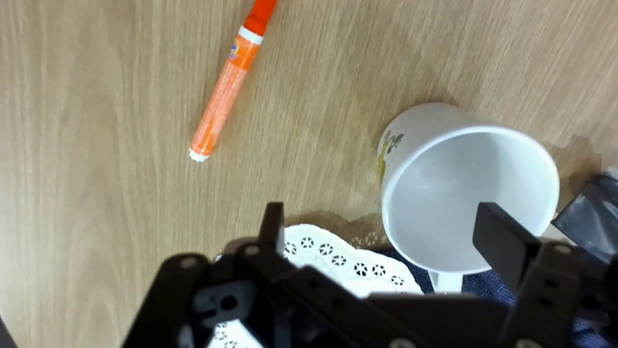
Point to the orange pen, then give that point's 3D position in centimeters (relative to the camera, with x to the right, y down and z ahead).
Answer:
(222, 92), at (-6.0, -5.6, 23.9)

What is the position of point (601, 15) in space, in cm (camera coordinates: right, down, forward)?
(19.0, -10.5, 23.3)

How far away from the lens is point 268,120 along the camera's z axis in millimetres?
263

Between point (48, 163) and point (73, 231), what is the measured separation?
0.211ft

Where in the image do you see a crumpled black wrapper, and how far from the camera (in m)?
(591,215), 0.257 m

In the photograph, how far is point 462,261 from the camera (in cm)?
21.6

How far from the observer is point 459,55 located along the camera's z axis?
0.244 meters

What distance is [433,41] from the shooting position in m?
0.241

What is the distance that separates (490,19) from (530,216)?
130 mm

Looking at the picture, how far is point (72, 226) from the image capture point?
0.305m

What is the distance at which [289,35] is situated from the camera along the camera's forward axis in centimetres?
23.9

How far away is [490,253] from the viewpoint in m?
0.145

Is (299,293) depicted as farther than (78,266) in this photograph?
No

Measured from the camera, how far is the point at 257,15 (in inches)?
8.79

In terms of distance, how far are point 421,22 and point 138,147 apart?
224 millimetres

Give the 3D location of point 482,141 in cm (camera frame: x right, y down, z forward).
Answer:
(11.6, -2.3, 24.2)

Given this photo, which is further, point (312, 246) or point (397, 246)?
point (312, 246)

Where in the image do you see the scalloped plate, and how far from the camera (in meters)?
(357, 275), 0.309 meters

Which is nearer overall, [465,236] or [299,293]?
[299,293]

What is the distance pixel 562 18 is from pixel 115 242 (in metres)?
0.382
